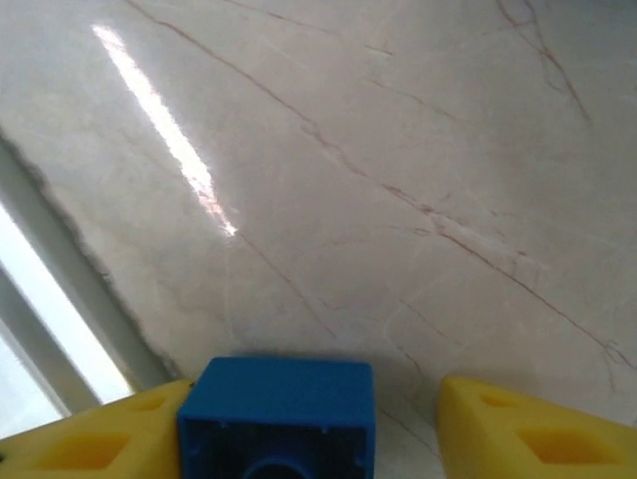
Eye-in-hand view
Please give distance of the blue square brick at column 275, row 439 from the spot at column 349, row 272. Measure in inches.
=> I'd say 1.3 in.
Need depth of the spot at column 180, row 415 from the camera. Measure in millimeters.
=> Maybe 76 mm.
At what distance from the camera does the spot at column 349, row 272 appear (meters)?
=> I'd estimate 0.089 m.
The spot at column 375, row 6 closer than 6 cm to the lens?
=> No
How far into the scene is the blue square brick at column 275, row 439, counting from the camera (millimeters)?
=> Depth: 78 mm.
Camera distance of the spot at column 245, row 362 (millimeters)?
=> I'd say 92 mm.
